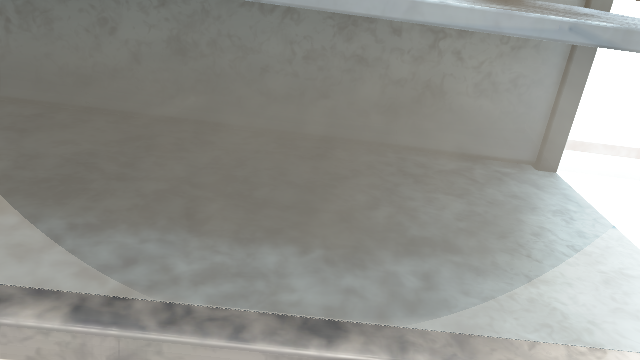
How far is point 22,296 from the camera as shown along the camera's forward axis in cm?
60.9

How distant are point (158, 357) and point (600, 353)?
1.772 ft

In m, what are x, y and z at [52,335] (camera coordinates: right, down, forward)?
(-0.298, 0.173, 0.574)

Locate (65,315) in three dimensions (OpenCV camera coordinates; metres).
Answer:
(-0.291, 0.155, 0.589)

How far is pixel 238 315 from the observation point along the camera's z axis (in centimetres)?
62.8

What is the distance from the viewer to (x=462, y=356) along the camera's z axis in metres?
0.611

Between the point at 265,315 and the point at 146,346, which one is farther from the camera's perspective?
the point at 265,315

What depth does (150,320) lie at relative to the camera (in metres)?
0.600

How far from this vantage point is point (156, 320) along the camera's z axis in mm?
601

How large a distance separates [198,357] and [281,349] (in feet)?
0.311

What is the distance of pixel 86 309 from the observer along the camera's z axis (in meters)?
0.603

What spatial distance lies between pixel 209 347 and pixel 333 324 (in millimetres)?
151

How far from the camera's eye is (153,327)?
590 mm

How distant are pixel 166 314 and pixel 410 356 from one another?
0.291m

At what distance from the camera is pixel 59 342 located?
0.578m

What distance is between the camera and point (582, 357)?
0.637 metres

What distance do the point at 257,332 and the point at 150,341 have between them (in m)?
0.120

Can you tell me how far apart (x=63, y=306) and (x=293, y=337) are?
0.889 feet

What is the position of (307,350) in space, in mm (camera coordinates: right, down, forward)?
(-14, 194, 588)

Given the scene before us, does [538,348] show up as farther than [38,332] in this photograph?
Yes
